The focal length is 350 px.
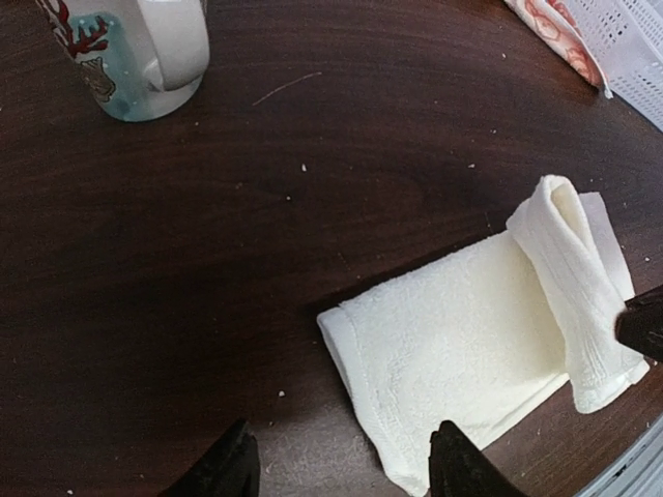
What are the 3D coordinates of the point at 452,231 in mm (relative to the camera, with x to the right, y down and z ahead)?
(73, -17, 217)

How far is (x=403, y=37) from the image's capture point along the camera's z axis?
0.814ft

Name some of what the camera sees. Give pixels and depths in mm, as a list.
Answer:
- towel (466, 331): 201 mm

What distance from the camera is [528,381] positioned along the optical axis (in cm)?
20.7

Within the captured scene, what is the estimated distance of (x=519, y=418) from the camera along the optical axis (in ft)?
0.660

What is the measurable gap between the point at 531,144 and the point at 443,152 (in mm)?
102

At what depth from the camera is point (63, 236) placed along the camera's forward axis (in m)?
0.153

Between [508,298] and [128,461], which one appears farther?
[508,298]

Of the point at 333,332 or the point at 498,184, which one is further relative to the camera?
the point at 498,184

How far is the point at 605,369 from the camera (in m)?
0.128

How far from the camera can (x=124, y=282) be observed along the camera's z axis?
0.523ft

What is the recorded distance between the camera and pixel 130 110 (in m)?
0.164

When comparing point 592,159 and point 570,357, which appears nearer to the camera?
point 570,357

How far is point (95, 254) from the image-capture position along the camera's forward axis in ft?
0.516

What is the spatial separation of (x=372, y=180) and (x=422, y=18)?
0.621 feet

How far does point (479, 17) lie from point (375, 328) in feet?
1.115

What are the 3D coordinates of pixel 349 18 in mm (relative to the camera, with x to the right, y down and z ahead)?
(8, -196, 238)

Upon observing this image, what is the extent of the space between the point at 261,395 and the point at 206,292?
6.0 centimetres
